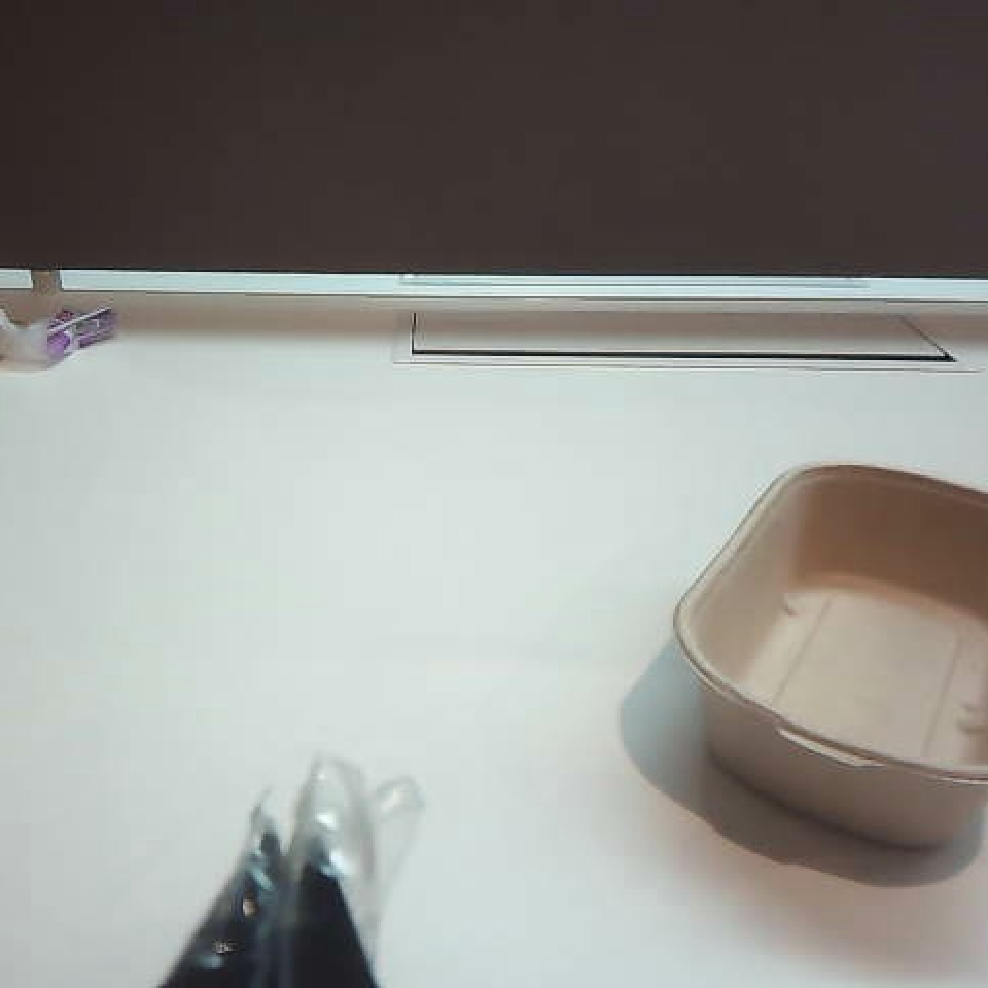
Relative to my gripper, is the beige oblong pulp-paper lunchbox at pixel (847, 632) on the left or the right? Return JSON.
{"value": "right"}
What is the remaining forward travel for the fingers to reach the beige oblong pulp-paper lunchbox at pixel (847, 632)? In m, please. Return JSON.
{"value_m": 0.245}
